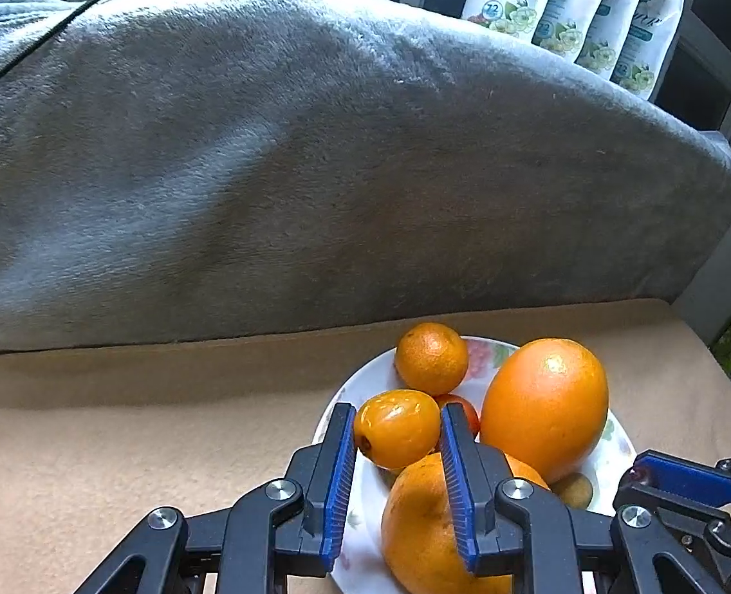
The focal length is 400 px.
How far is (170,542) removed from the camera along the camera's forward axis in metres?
0.06

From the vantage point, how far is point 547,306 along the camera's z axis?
28.0 cm

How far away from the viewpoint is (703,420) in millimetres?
230

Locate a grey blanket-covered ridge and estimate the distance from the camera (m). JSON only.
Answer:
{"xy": [278, 163], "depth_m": 0.147}

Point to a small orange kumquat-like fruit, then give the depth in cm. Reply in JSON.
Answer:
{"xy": [397, 428], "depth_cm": 10.7}

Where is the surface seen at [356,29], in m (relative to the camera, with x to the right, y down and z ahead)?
(-0.006, -0.105, 0.130)

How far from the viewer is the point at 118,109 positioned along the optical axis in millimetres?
121

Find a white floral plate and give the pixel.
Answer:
[343, 536]

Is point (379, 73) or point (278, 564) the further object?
point (379, 73)

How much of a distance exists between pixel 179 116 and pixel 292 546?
146 millimetres

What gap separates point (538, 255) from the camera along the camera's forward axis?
9.40 inches

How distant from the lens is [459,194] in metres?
0.19

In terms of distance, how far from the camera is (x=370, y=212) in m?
0.17

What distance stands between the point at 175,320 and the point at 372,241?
0.340 ft

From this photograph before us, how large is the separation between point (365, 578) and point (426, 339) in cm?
11.0

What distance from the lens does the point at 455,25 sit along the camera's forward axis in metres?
0.15

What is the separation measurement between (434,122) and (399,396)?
0.373 ft

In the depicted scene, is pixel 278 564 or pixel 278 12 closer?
pixel 278 564

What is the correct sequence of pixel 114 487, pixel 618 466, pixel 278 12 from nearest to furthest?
pixel 278 12 < pixel 114 487 < pixel 618 466

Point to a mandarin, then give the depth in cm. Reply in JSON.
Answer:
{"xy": [431, 357], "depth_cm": 18.0}

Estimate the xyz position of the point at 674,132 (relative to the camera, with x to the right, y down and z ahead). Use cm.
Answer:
(21.1, -11.9, 19.7)
